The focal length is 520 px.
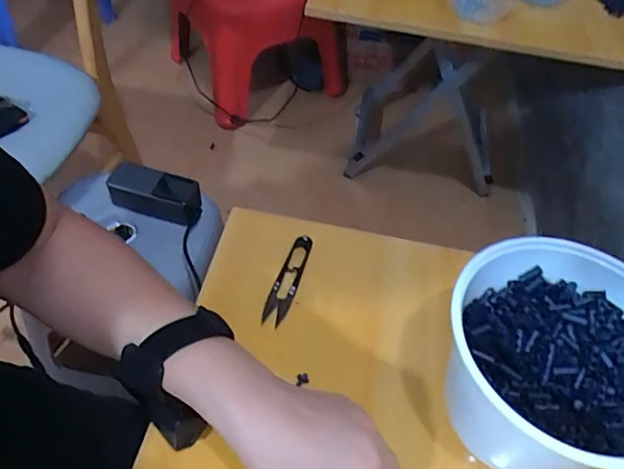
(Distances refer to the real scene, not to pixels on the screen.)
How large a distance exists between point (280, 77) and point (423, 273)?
962mm

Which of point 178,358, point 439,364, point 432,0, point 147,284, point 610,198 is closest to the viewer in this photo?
point 178,358

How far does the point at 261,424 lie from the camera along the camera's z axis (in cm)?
30.8

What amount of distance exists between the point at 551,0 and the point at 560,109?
0.427 m

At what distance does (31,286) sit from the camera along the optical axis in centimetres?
36.1

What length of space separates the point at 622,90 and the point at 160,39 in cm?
136.1

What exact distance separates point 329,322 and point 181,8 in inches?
41.99

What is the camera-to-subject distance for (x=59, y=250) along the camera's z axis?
36.8 centimetres

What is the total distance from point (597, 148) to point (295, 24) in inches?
27.96

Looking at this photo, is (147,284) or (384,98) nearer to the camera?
(147,284)

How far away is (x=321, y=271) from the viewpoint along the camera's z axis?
507mm

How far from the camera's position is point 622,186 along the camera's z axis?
1.008m

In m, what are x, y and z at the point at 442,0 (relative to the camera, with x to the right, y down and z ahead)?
(0.215, -0.385, 0.865)

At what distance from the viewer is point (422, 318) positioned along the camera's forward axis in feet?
1.567

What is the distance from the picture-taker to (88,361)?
2.873 ft

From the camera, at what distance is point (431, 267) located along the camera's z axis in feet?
1.675

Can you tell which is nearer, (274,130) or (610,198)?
(610,198)

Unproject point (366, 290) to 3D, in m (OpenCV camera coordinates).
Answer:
(0.052, 0.053, 0.499)

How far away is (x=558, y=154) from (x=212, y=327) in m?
1.066

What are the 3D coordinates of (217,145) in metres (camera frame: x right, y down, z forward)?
(-0.237, -0.224, 1.319)

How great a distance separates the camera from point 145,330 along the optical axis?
34.3 cm

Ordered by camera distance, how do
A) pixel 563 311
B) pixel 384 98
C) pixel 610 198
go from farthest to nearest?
pixel 384 98 > pixel 610 198 > pixel 563 311

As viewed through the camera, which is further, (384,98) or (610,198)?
(384,98)
